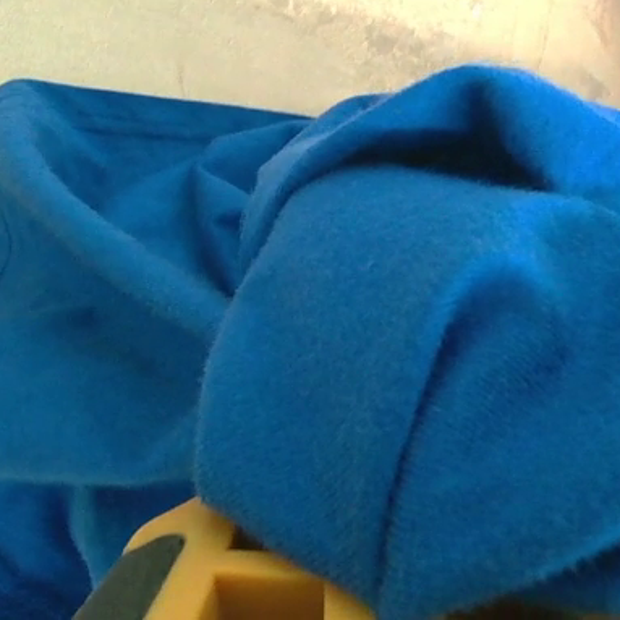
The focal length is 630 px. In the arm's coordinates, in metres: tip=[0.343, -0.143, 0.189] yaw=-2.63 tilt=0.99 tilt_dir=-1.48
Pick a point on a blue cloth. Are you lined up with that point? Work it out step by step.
Blue cloth: at (512, 410)
Spot straight below the gripper: (381, 457)
Offset right in the picture: about -0.009 m (measured in the arm's xy plane; from this camera angle, the point appears right of the landing spot)
Offset up in the picture: about 0.002 m
Picture right, in the arm's axes = (cos(yaw), sin(yaw)) = (cos(-2.63), sin(-2.63)) = (-0.872, -0.490)
Picture up, in the arm's axes = (-sin(yaw), cos(yaw)) = (0.490, -0.872)
Move = offset right * picture right + offset up * picture up = -0.009 * (-0.872, -0.490) + 0.002 * (0.490, -0.872) = (0.009, 0.003) m
New position = tip + move = (0.343, -0.143) + (0.009, 0.003) = (0.352, -0.140) m
Distance to move = sqrt(0.009^2 + 0.003^2) = 0.009 m
Lined up (within 0.02 m)? 0.009 < 0.02, so yes
